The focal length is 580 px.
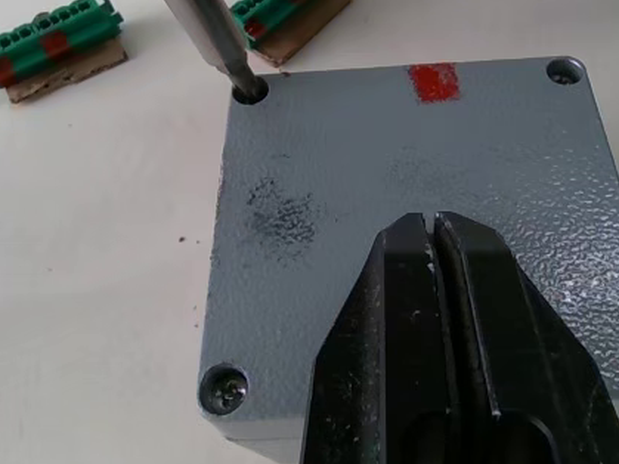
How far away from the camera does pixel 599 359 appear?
3.46 inches

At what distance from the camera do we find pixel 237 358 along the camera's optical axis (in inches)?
3.92

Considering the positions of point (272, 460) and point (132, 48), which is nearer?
point (272, 460)

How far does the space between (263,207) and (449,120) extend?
0.042 m

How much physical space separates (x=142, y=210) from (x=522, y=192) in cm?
11.9

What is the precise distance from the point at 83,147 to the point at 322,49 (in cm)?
8.7

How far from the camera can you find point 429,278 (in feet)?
0.258

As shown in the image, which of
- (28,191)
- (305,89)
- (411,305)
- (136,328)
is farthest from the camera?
(28,191)

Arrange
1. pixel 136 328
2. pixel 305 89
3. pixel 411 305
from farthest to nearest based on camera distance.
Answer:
1. pixel 136 328
2. pixel 305 89
3. pixel 411 305

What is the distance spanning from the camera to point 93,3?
205mm

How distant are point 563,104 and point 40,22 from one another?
17.5cm

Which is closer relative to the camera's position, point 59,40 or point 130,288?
point 130,288

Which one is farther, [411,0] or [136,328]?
[411,0]

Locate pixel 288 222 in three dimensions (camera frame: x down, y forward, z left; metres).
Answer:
(-0.002, 0.111, 0.004)

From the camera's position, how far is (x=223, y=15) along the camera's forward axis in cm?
11.1

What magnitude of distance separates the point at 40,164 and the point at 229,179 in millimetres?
107

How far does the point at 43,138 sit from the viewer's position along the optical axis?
0.201m

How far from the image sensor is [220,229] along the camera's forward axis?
11.1 cm

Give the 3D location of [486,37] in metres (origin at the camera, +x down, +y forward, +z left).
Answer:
(-0.069, 0.197, -0.063)

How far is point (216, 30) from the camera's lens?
11.1cm

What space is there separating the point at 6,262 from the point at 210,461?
86mm

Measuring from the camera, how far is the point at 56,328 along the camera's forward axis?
16.8 centimetres

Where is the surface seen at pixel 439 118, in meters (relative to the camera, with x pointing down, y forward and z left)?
(-0.023, 0.117, -0.027)
